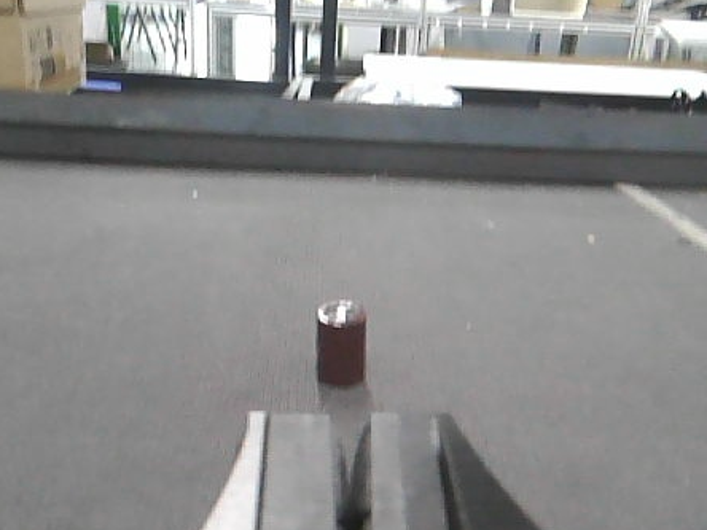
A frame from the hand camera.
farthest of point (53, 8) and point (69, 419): point (53, 8)
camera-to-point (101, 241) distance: 0.664m
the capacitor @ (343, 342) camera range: 0.452m
